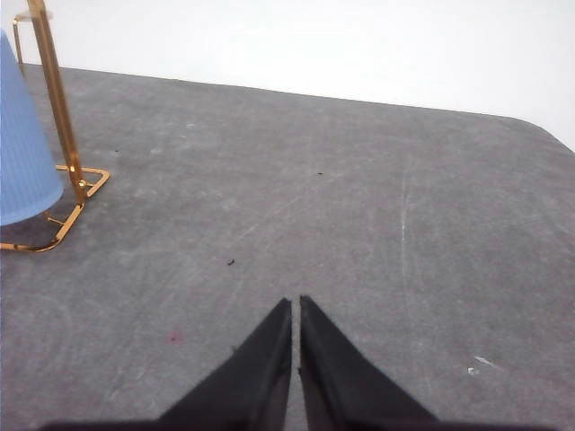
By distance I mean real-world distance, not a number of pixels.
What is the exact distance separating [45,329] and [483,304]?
0.297 metres

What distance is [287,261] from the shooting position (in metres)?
0.323

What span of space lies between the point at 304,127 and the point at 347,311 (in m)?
0.346

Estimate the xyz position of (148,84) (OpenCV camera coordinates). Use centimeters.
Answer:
(-23.4, -20.7, 65.1)

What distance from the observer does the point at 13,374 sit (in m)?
0.219

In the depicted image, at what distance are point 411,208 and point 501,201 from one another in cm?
11.3

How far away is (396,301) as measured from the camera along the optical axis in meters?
0.299

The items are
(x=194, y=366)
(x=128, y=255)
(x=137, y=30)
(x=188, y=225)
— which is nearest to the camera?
(x=194, y=366)

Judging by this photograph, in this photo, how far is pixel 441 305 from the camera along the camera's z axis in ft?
0.983

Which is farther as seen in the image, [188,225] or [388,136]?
[388,136]

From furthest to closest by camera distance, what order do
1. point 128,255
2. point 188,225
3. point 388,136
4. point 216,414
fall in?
point 388,136, point 188,225, point 128,255, point 216,414

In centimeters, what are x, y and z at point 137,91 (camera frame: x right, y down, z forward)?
(-23.9, -18.7, 61.9)

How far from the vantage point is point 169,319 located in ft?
0.862

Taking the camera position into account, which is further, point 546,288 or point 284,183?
point 284,183

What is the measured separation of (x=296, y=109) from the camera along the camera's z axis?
62.9 centimetres

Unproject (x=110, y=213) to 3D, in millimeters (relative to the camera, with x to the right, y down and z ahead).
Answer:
(-159, -1, 353)

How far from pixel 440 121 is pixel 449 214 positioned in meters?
0.297

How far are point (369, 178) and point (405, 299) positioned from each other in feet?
0.622

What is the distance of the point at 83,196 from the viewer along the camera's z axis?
351 millimetres

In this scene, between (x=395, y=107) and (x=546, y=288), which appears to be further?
(x=395, y=107)

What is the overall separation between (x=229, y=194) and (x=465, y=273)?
0.739ft

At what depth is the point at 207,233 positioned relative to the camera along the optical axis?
1.124 feet

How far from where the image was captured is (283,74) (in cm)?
67.2
